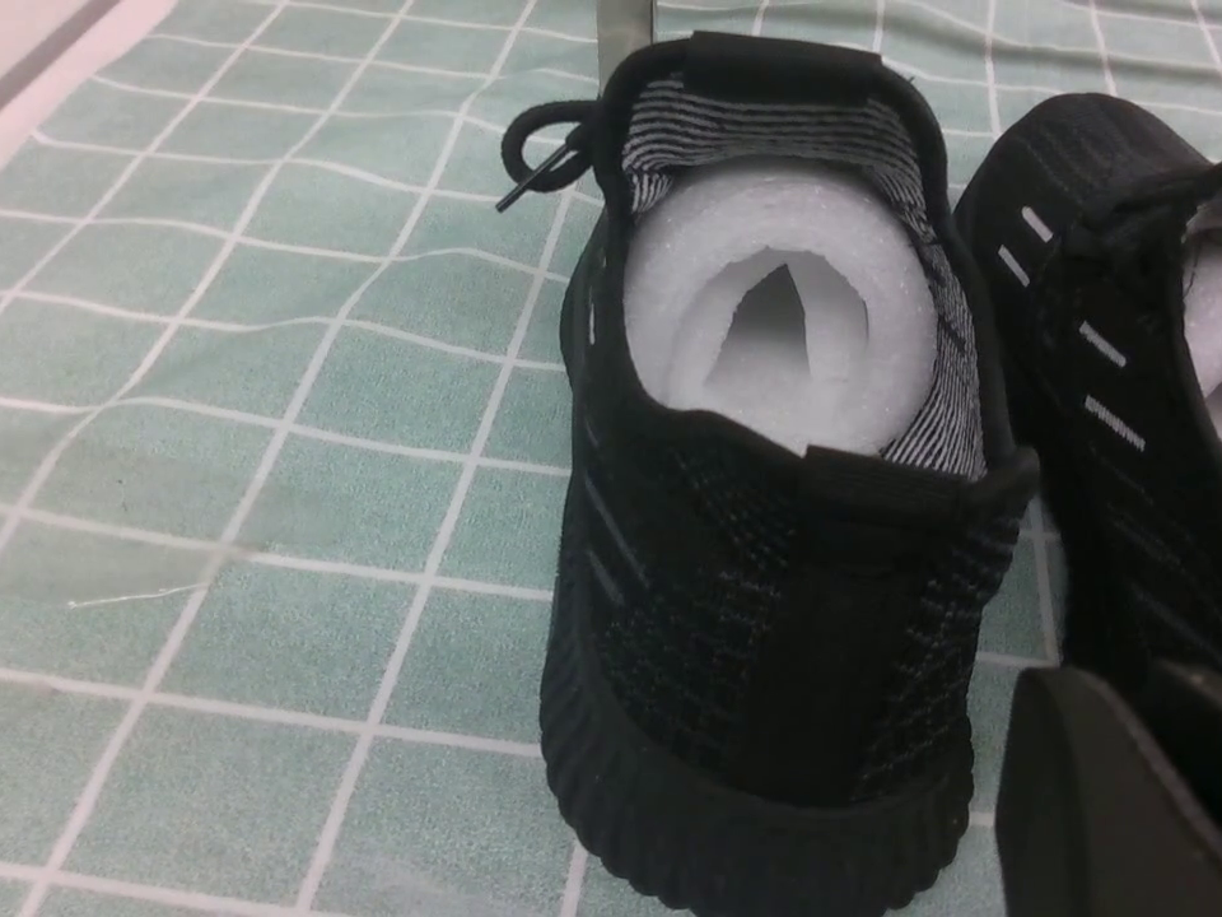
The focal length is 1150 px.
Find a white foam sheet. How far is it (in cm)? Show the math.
Location: (777, 301)
Edges: (631, 245), (935, 354)
Size in pixels = sqrt((935 - 631)^2 + (354 - 245)^2) = 323 px
Real size ≈ 6.7 cm
Distance = focal length * real size / size in pixels = 1150 * 6.7 / 323 = 23.9 cm
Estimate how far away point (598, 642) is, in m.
0.22
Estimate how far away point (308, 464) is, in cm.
30.2
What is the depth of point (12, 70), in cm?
43.7
